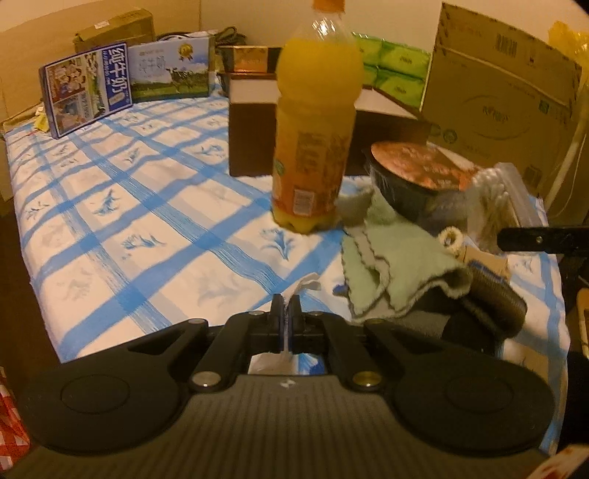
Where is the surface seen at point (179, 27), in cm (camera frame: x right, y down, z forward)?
(-69.7, -133.0, 130.1)

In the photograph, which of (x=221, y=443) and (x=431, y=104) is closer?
(x=221, y=443)

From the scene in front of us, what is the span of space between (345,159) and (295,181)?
0.061 meters

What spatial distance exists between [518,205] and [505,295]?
0.095 m

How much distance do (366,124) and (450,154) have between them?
0.154m

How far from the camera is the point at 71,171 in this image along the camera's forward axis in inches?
15.79

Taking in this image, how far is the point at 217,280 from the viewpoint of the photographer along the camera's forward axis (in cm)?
26.8

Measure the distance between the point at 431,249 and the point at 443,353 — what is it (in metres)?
0.215

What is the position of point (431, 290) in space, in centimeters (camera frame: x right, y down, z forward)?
(13.6, 5.4, 23.0)

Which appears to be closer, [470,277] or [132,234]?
[470,277]

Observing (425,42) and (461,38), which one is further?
(425,42)

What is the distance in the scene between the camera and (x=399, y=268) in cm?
23.6

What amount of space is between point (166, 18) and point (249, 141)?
1.609 m

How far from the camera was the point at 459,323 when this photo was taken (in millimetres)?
212

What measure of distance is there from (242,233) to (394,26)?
3.964 ft

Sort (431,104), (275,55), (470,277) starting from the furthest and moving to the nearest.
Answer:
(275,55), (431,104), (470,277)

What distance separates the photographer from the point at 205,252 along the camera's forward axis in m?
0.294

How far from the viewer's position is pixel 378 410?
0.047 m

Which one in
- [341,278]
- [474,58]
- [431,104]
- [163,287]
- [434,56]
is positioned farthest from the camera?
[431,104]

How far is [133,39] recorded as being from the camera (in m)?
0.852

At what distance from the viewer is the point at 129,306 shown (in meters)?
0.229

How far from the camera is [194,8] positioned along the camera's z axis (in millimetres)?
1300

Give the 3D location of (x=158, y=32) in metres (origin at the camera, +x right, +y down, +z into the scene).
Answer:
(-0.790, -1.229, 1.202)
